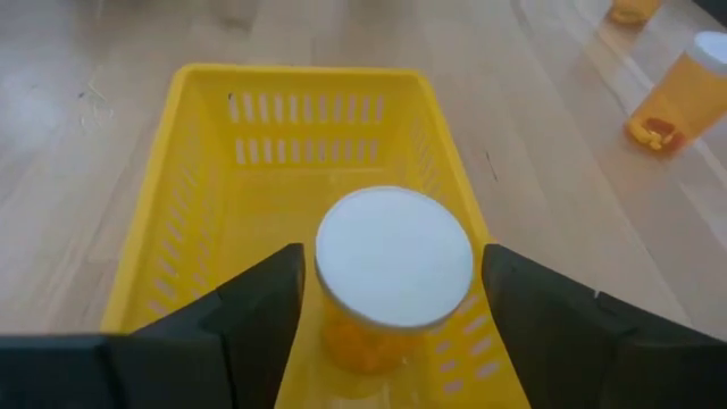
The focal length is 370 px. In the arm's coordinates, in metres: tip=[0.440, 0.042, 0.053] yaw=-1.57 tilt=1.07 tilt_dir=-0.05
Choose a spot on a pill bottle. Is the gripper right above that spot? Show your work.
Pill bottle: at (391, 273)
Going straight down, the gripper lands at: (397, 265)
Error right in the image ≈ -0.003 m
Error up in the image ≈ -0.008 m
Image right, in the arm's axes = (cos(yaw), sin(yaw)) = (cos(-1.57), sin(-1.57)) = (0.001, -1.000)
Image up, in the arm's axes = (-sin(yaw), cos(yaw)) = (1.000, 0.001)
Move = error right × image right + error up × image up = -0.003 × (0.001, -1.000) + (-0.008) × (1.000, 0.001) = (-0.008, 0.003) m
Target = tip + move = (0.440, 0.042) + (-0.008, 0.003) = (0.432, 0.045) m
Distance to move = √((-0.008)² + 0.003²) = 0.009 m
Lined up (within 0.02 m)? 0.009 < 0.02, so yes
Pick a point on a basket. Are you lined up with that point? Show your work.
Basket: at (205, 170)
Going straight down, the gripper lands at: (397, 265)
Error right in the image ≈ -0.077 m
Error up in the image ≈ 0.058 m
Image right, in the arm's axes = (cos(yaw), sin(yaw)) = (cos(-1.57), sin(-1.57)) = (0.001, -1.000)
Image up, in the arm's axes = (-sin(yaw), cos(yaw)) = (1.000, 0.001)
Move = error right × image right + error up × image up = -0.077 × (0.001, -1.000) + 0.058 × (1.000, 0.001) = (0.058, 0.077) m
Target = tip + move = (0.440, 0.042) + (0.058, 0.077) = (0.498, 0.119) m
Distance to move = √(0.058² + 0.077²) = 0.096 m
Lined up (within 0.02 m)? 0.096 ≥ 0.02, so no
